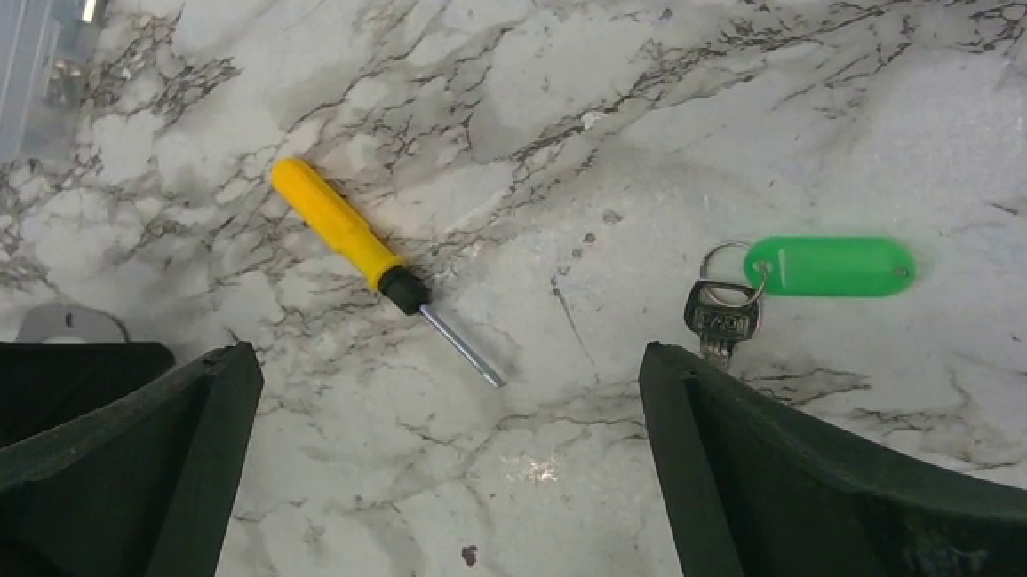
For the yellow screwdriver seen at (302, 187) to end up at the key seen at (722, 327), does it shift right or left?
Right

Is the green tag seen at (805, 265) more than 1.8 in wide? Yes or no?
No

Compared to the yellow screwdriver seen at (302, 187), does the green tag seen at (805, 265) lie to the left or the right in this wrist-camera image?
Right

